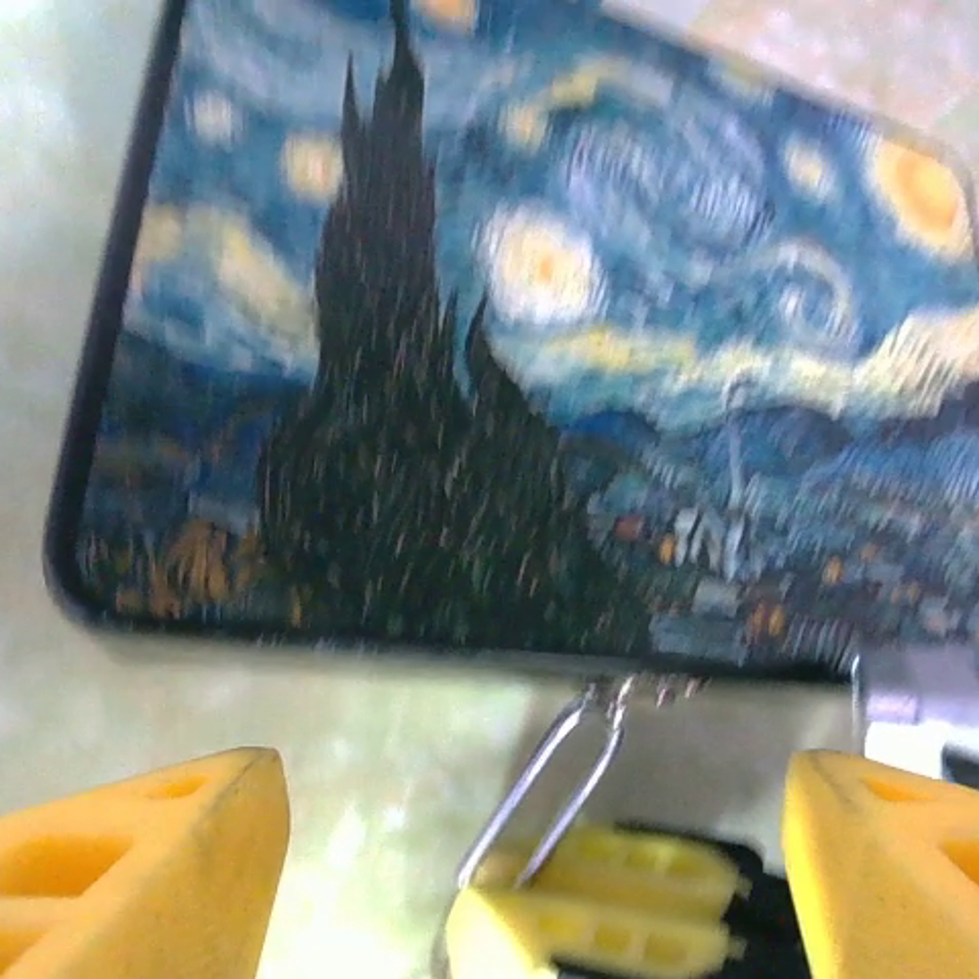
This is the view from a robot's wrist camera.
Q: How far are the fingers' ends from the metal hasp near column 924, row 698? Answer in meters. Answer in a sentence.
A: The Euclidean distance from the gripper fingertips to the metal hasp near column 924, row 698 is 0.091m.
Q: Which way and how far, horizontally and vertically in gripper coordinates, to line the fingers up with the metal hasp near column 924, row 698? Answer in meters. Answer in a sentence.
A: To center the metal hasp near column 924, row 698 on the tool axis, the gripper moves 0.073m to the right and 0.034m down.
